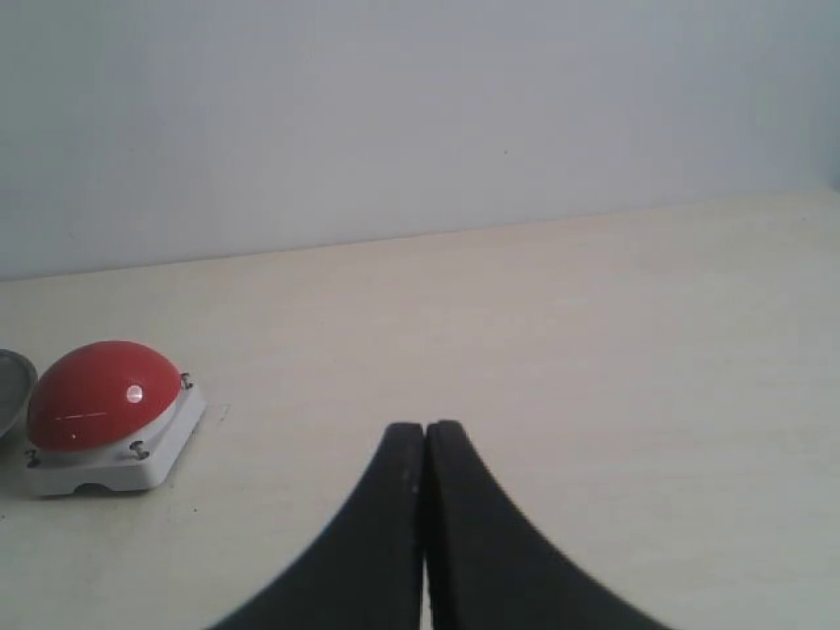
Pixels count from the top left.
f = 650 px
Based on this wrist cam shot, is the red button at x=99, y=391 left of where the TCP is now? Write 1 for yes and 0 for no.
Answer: 1
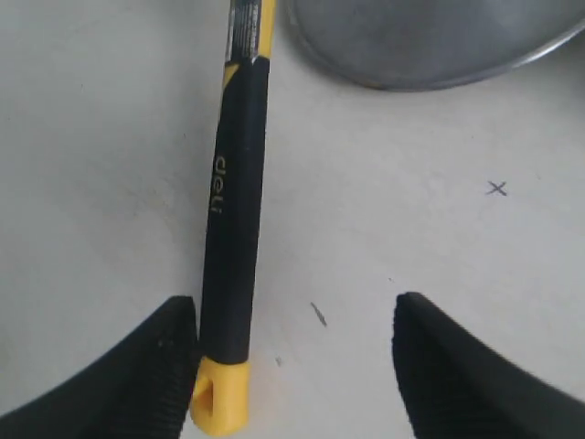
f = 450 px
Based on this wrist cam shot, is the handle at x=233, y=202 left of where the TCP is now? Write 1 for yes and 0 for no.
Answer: 1
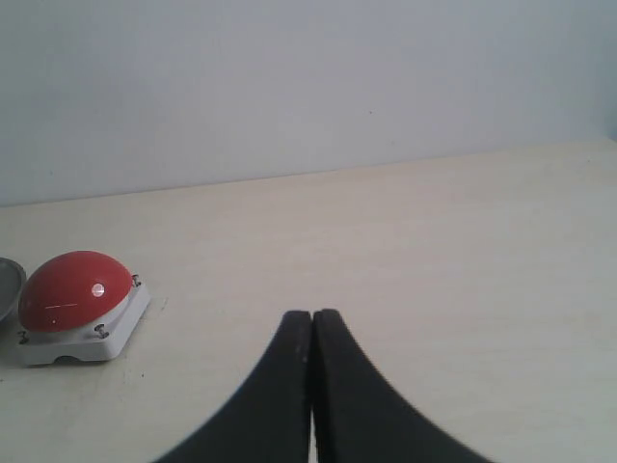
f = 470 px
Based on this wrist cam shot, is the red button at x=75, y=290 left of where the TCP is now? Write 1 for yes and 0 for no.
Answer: 1
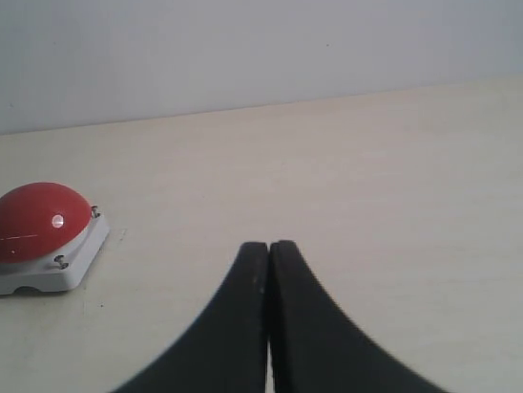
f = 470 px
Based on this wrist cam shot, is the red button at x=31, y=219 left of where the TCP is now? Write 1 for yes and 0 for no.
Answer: 1
